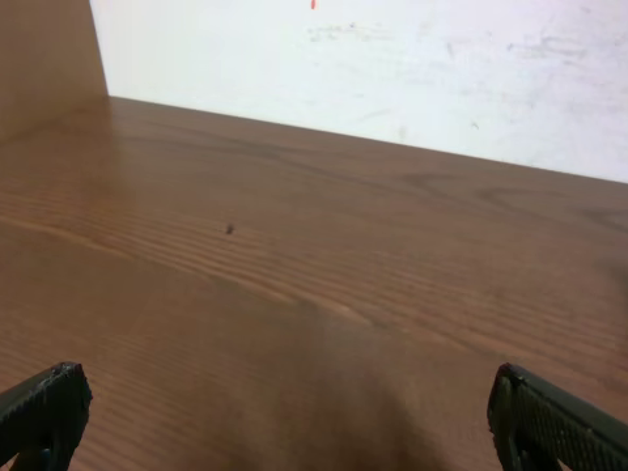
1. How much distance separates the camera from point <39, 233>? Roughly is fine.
roughly 38 cm
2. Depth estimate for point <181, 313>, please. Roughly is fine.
roughly 32 cm
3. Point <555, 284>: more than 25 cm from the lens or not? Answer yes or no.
yes
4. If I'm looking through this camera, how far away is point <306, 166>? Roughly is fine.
roughly 53 cm
